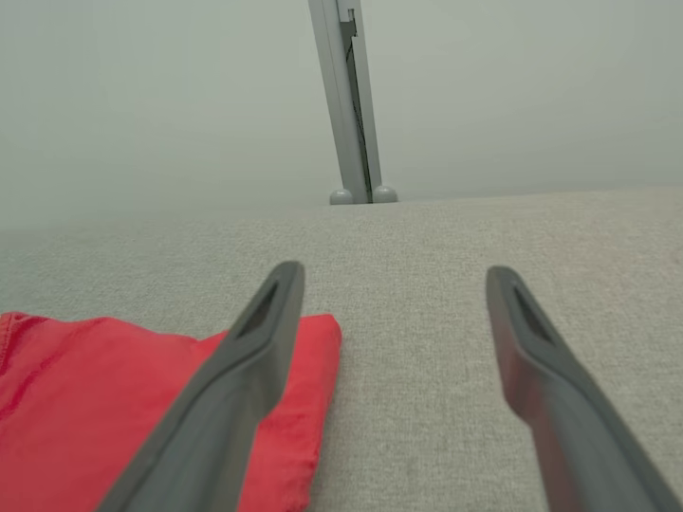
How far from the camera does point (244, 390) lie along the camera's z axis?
0.256 ft

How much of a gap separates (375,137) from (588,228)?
405mm

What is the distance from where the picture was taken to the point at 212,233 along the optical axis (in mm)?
440

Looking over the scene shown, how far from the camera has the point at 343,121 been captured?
2.240 ft

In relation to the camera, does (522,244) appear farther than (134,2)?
No

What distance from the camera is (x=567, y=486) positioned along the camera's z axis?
0.061 m

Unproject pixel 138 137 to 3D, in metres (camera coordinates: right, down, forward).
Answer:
(-0.314, -0.187, 0.762)

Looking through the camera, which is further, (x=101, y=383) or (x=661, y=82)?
(x=661, y=82)

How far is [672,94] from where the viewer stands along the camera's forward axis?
561mm

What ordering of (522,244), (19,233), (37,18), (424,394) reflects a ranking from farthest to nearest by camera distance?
1. (37,18)
2. (19,233)
3. (522,244)
4. (424,394)

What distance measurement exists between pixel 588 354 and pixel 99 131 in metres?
0.776

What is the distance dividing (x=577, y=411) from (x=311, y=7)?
2.105 feet

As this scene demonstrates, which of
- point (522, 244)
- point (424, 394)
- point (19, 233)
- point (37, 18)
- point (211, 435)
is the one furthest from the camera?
point (37, 18)

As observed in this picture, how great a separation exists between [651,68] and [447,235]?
430mm

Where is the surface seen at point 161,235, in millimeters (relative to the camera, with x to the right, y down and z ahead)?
(-166, -20, 455)

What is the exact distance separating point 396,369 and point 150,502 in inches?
8.03

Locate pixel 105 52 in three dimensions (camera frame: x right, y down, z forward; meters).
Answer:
(-0.332, -0.290, 0.692)

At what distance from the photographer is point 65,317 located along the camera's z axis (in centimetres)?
35.3

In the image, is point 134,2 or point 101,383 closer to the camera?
point 101,383

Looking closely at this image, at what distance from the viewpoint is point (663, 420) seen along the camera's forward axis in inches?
7.99

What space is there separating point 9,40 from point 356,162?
52.8 cm

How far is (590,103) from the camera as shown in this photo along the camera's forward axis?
0.593 metres

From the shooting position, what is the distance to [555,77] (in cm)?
58.4
